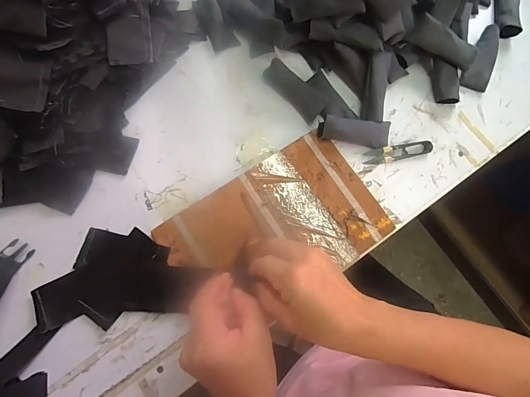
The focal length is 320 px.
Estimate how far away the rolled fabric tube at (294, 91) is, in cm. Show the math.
Opposite edges: (269, 64), (320, 114)
Physical span ~ 10.4 cm
Span in pixels = sqrt((320 - 269)**2 + (114 - 64)**2) = 71 px
Depth = focal length * physical span / span in pixels = 320 * 10.4 / 71 = 46.9 cm
